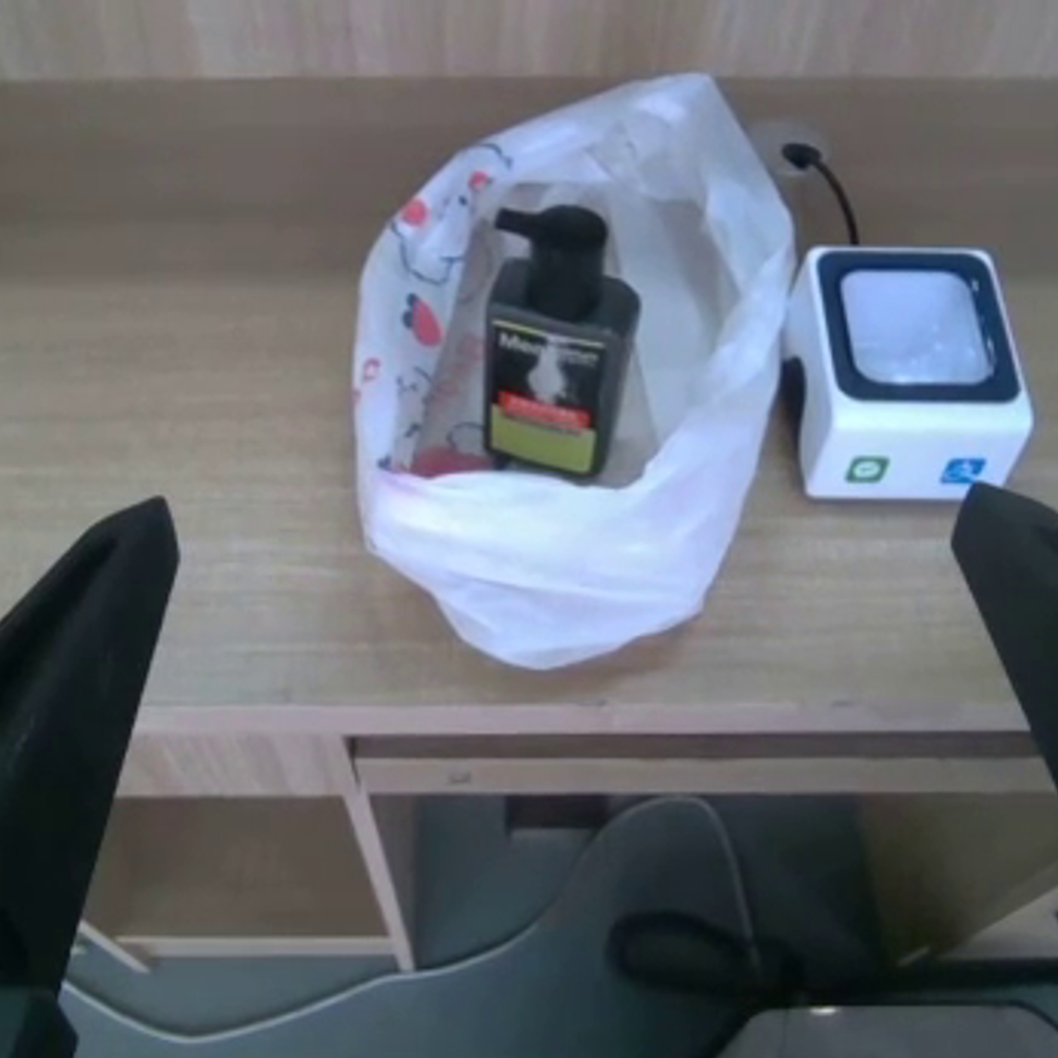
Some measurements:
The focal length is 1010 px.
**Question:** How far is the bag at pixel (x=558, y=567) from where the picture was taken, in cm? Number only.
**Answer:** 38

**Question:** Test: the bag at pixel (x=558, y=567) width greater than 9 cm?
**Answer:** yes

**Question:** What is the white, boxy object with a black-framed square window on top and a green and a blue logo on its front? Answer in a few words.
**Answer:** A payment code scanner

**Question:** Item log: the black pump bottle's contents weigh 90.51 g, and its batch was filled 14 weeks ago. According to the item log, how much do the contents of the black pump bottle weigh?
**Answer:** The contents of the black pump bottle weigh 90.51 g.

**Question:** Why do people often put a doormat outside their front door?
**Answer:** People put a doormat there so that shoes can be wiped before dirt is carried inside.

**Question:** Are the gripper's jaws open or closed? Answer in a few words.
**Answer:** Open, with jaws wide apart

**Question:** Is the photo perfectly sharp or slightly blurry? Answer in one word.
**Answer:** Blurry

